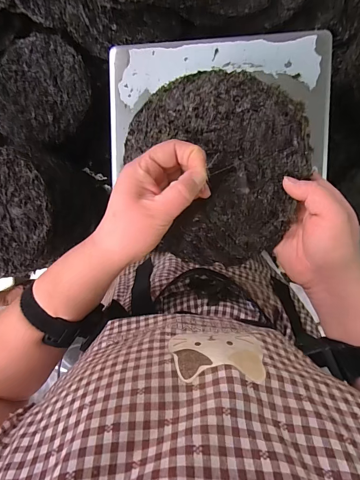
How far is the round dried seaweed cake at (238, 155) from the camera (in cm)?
33.4
